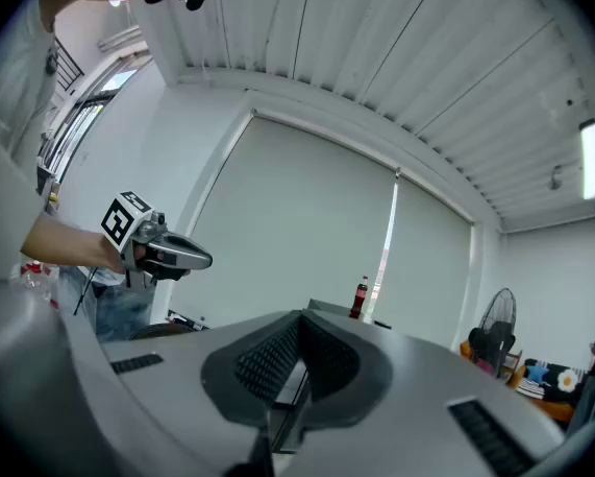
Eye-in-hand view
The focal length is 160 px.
* **less depth (the spot at (302, 119) vs the bottle @ (361, 296)):** bottle @ (361, 296)
* **sensor-to-spot at (205, 304) distance (centimetres):** 118
* **the spot at (300, 177) depth value (centimetres):** 140
* **the spot at (314, 154) distance from lens (centimetres):** 145
* **closer one (the spot at (198, 106), the spot at (416, 303)):** spot at (198, 106)
* **the spot at (198, 106) / the spot at (416, 303) distance (centimetres):** 307
* **viewer distance to the spot at (339, 170) (centimetres):** 147
